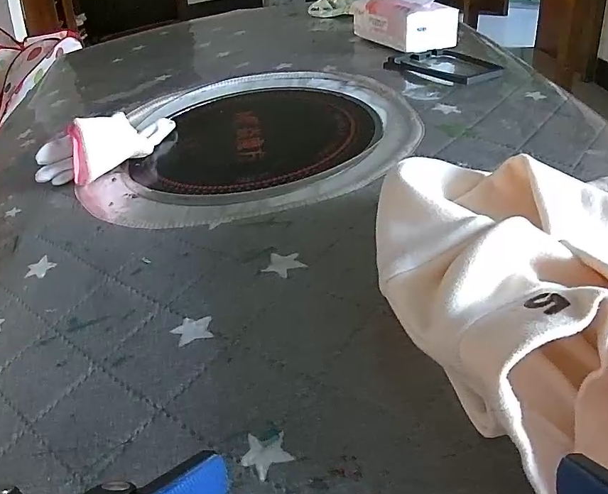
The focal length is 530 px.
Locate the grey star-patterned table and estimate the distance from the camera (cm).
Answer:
(104,342), 27.7 cm

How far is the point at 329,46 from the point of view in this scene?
2.222 feet

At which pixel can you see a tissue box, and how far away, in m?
(404, 19), 0.596 m

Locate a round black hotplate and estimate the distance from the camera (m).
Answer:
(275, 143), 0.457 m

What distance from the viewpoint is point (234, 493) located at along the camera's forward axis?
0.198 m

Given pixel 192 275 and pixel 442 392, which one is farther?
pixel 192 275

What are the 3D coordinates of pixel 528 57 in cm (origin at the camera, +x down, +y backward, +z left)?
(-113.8, -271.5, -123.1)

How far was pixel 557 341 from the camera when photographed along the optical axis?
19.8 centimetres

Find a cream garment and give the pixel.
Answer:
(573, 284)

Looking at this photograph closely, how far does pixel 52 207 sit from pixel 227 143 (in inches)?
6.44

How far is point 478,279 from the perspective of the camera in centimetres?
21.0

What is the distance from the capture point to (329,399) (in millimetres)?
231

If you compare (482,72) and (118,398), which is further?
(482,72)

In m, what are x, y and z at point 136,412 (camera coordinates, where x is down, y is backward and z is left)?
(0.076, -0.237, 0.082)

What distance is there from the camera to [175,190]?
1.333 ft

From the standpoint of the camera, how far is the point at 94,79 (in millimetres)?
712

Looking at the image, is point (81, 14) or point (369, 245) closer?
point (369, 245)

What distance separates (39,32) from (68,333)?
385.3cm

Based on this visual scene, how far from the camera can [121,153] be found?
0.445 m

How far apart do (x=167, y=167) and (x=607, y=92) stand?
8.298ft

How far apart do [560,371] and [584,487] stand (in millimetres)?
99
